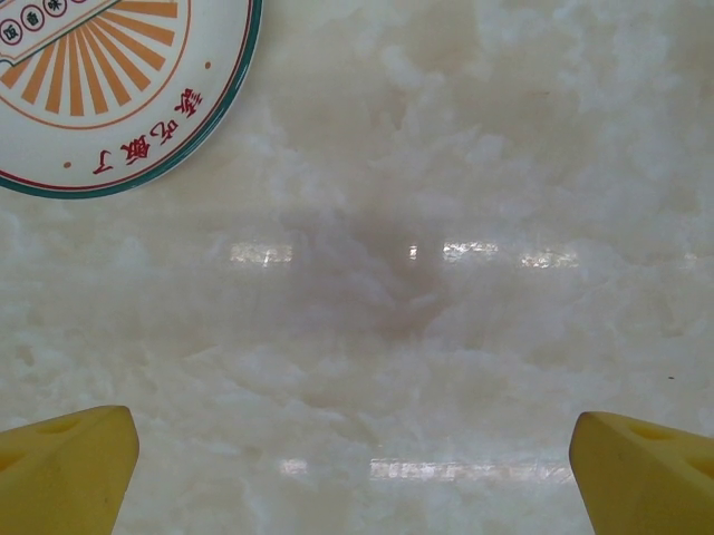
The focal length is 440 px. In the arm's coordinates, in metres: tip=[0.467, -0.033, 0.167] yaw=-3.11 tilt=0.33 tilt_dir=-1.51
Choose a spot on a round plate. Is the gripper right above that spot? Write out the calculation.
Round plate: at (115, 86)
Going straight down, the gripper lands at: (355, 300)
Error right in the image ≈ -0.126 m
Error up in the image ≈ 0.114 m
Image right, in the arm's axes = (cos(yaw), sin(yaw)) = (cos(-3.11), sin(-3.11)) = (-1.000, -0.032)
Image up, in the arm's axes = (-sin(yaw), cos(yaw)) = (0.032, -1.000)
Move = error right × image right + error up × image up = -0.126 × (-1.000, -0.032) + 0.114 × (0.032, -1.000) = (0.130, -0.110) m
Goal = tip + move = (0.467, -0.033) + (0.130, -0.110) = (0.597, -0.143) m
Distance to move = √(0.130² + (-0.110)²) = 0.170 m
Lined up (within 0.02 m)? 0.170 ≥ 0.02, so no
